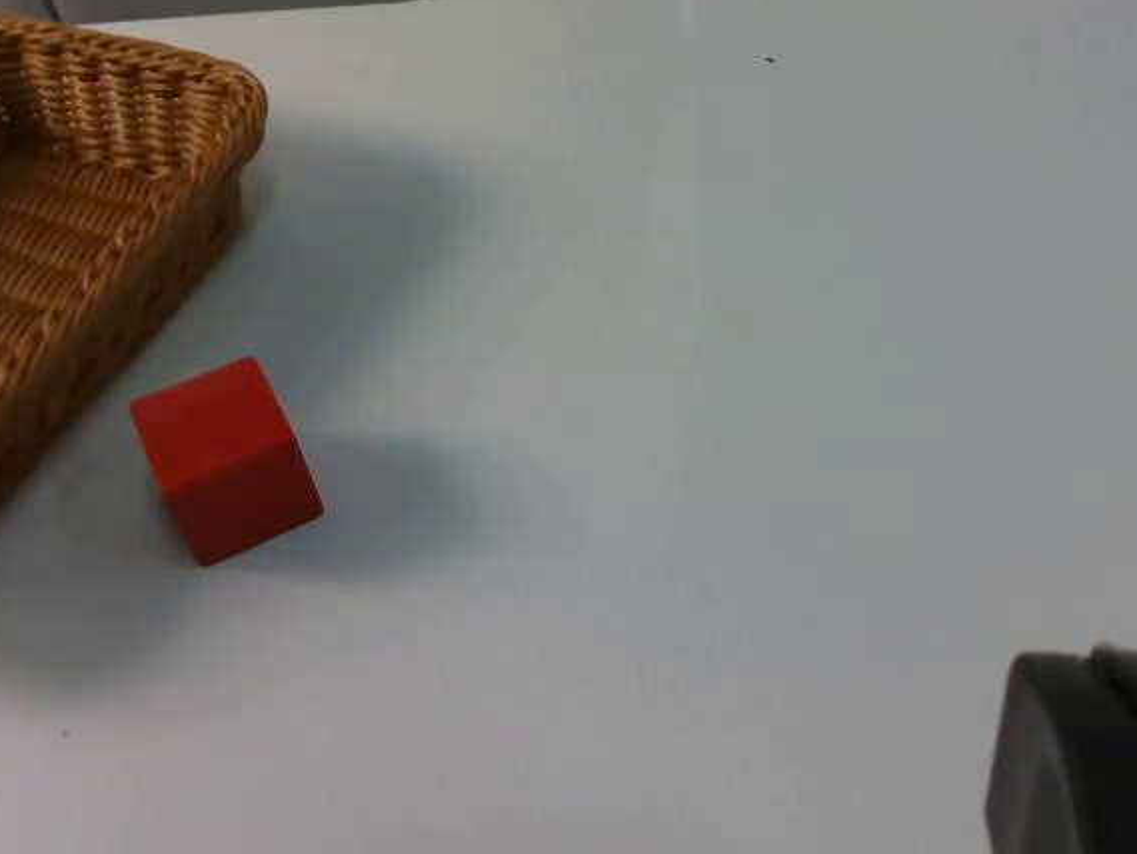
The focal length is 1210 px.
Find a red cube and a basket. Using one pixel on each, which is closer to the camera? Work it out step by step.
Red cube: pixel (232, 475), depth ≈ 44.0 cm
Basket: pixel (120, 139), depth ≈ 60.8 cm
Depths: 44.0 < 60.8
Closer to the camera: red cube
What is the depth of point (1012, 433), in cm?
49.7
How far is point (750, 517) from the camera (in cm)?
47.4
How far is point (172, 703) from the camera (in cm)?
43.2
